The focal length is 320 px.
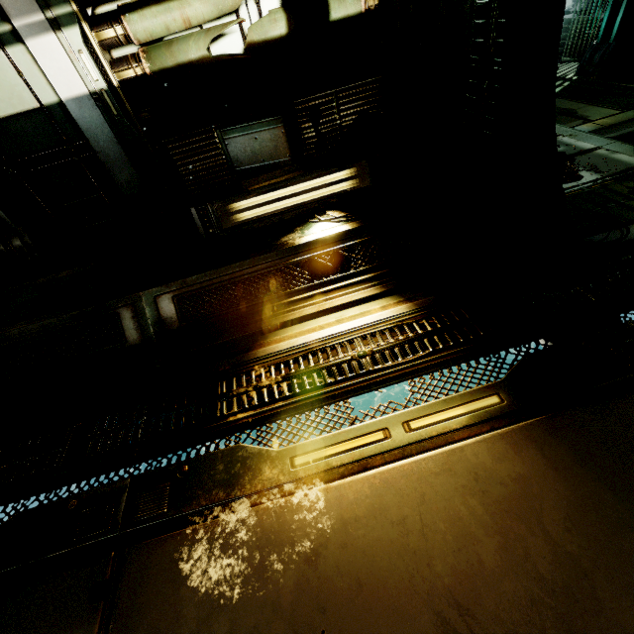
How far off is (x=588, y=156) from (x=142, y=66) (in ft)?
17.5

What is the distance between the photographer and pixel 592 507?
5.17 feet

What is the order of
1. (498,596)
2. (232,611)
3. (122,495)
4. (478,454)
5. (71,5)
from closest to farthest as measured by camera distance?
(498,596)
(232,611)
(478,454)
(122,495)
(71,5)

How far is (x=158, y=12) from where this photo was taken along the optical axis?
10.2ft

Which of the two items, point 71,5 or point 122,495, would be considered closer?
point 122,495

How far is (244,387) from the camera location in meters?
2.51

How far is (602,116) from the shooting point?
623cm

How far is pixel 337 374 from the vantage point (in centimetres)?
242

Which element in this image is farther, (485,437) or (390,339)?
(390,339)

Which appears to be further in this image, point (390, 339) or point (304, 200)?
point (304, 200)

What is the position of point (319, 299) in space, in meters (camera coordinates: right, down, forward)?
(0.02, -0.17, 3.06)

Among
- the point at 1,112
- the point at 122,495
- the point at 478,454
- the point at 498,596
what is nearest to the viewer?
the point at 498,596

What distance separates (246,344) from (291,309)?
54 cm

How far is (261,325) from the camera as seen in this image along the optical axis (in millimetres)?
3016

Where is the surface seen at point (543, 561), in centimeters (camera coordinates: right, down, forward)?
(106, 114, 148)

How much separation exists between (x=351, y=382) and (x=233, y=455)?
943mm

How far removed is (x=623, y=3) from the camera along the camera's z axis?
289 inches

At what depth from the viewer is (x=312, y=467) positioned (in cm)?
195

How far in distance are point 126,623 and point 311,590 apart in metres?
0.98

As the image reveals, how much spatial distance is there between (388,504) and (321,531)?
1.31 ft

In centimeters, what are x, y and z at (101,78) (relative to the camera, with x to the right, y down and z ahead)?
(-227, -251, 334)

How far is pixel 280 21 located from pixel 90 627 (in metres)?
5.09

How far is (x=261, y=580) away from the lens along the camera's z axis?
5.39ft
